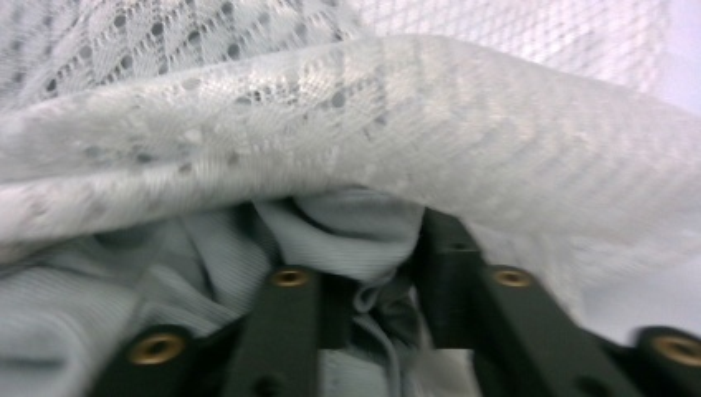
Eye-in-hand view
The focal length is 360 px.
please estimate depth for the point at 147,157
Answer: 7.1 centimetres
please estimate depth for the garment at 348,237
Answer: 8.2 centimetres
please estimate depth for the point at 45,278
Answer: 7.5 centimetres
please estimate depth for the point at 154,197
Answer: 6.9 centimetres
please estimate depth for the point at 141,248
Answer: 8.2 centimetres
please estimate depth for the point at 541,296
Answer: 6.4 centimetres
what is distance of the point at 23,361 to the camera
Answer: 7.1 centimetres
What's the camera depth reading for the point at 45,139?
Answer: 6.9 centimetres
